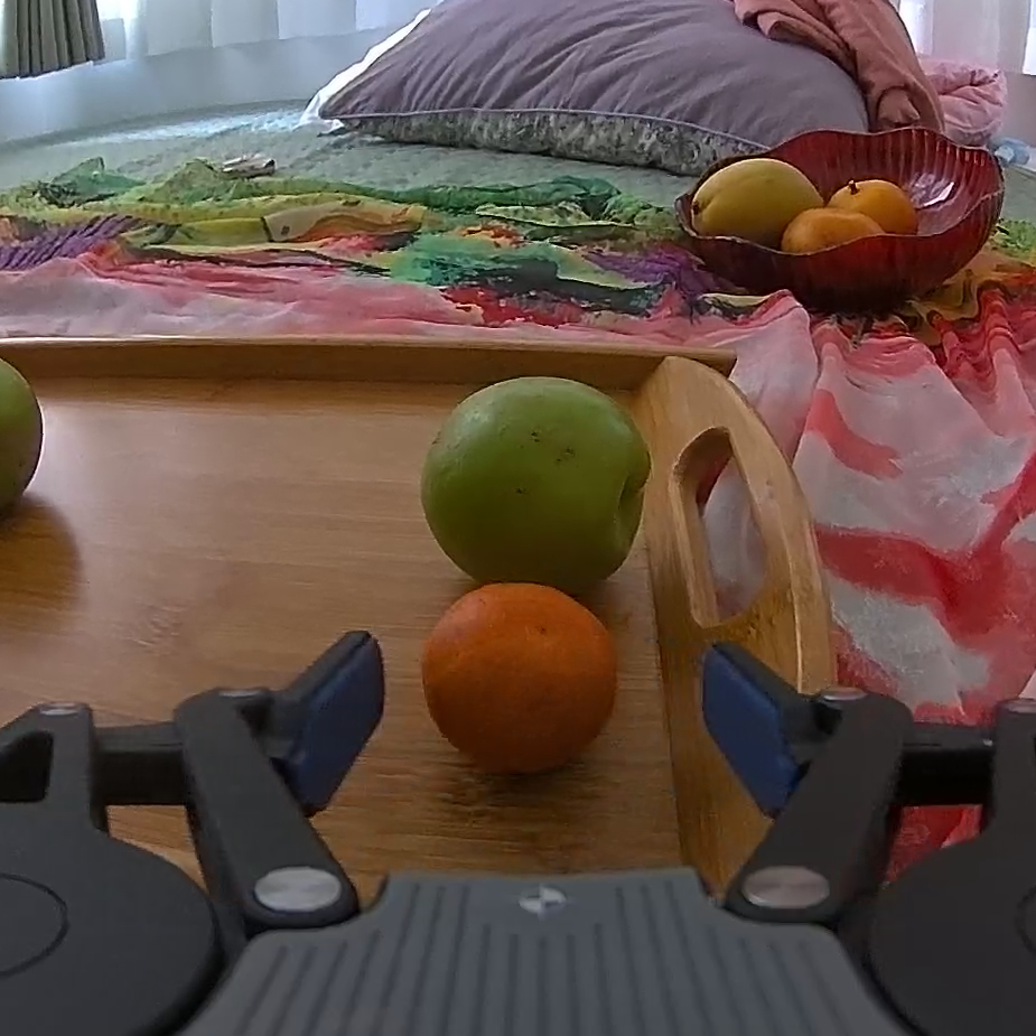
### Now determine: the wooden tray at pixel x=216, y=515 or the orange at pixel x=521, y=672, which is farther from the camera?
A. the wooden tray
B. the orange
A. the wooden tray

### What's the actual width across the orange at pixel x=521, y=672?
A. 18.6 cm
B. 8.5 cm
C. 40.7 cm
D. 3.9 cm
D. 3.9 cm

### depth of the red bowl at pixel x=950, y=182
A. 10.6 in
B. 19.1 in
B. 19.1 in

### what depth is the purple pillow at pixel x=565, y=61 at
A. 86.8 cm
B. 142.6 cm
A. 86.8 cm

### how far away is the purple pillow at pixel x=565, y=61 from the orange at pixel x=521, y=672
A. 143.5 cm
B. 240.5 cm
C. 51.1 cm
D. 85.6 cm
D. 85.6 cm

